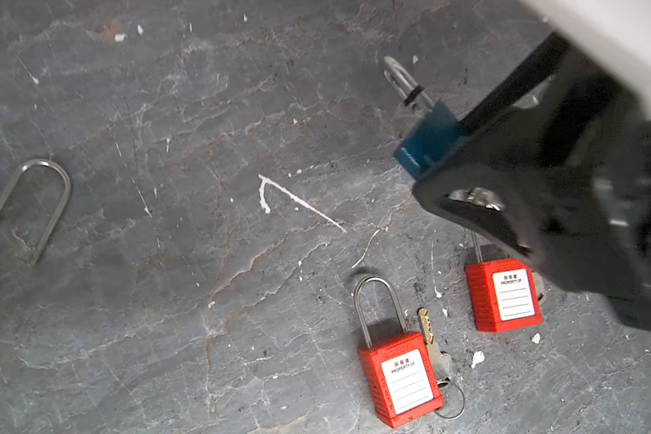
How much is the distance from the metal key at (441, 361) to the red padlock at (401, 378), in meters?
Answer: Just about 0.043m.
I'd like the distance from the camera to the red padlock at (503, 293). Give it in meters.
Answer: The red padlock at (503, 293) sits about 0.251m away.
